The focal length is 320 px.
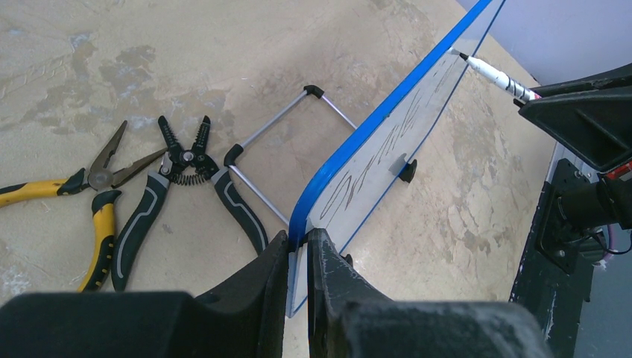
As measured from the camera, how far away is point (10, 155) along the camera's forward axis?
0.846 feet

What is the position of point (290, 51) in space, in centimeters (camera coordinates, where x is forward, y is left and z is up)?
(40.5, 3.9, 16.6)

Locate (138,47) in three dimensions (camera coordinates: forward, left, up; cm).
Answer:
(33.0, 19.0, 14.0)

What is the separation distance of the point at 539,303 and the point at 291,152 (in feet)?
1.254

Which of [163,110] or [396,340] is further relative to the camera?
[163,110]

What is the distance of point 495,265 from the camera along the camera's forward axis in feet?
1.378

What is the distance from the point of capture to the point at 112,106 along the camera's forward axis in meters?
0.300

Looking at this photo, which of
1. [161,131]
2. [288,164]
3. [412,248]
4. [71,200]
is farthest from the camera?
[412,248]

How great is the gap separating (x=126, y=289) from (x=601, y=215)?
0.581 m

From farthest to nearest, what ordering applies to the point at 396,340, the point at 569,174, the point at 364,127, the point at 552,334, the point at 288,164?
the point at 569,174, the point at 552,334, the point at 288,164, the point at 364,127, the point at 396,340

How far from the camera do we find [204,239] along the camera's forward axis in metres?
0.293

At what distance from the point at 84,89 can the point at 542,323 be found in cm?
58.8

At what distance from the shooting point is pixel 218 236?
0.980 ft

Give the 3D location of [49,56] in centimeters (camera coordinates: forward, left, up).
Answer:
(29.4, 25.2, 11.6)

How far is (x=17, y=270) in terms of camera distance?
237 mm

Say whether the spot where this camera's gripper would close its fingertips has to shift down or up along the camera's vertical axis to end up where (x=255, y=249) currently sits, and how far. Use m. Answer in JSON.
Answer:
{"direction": "down", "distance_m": 0.040}

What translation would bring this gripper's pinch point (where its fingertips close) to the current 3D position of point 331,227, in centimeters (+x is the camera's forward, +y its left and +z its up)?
(2.9, -1.4, -0.1)

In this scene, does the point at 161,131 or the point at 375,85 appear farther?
the point at 375,85

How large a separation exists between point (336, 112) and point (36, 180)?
301 mm

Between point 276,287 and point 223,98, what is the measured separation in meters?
0.307

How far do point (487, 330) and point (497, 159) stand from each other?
531 mm

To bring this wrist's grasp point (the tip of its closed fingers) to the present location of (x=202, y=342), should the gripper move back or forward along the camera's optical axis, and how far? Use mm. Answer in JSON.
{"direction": "back", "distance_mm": 111}

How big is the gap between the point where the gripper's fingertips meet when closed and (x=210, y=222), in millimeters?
180

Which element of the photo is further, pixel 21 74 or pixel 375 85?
pixel 375 85

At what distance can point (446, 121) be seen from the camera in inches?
18.71

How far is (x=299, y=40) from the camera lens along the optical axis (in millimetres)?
416

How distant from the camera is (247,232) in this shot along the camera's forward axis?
30.4 centimetres
